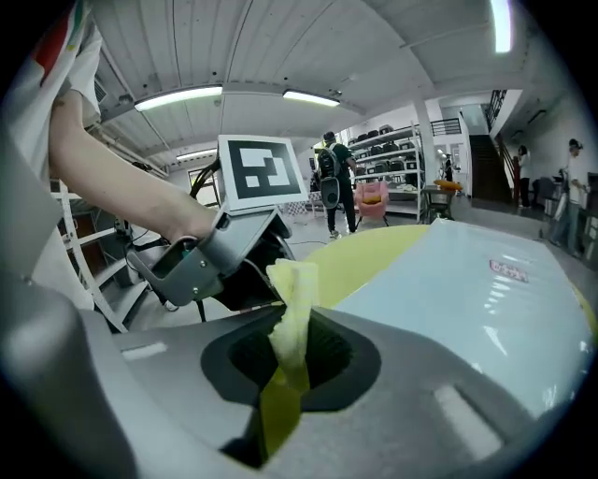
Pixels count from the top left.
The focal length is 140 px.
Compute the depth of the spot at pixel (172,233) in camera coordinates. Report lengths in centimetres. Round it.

10 cm

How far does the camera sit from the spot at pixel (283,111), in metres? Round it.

2.68 m

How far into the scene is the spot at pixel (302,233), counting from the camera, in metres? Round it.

2.86 m

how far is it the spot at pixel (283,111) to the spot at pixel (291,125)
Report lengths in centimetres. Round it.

82 cm

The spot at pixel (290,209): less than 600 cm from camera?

yes

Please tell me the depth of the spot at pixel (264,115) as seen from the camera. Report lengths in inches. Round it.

106 in

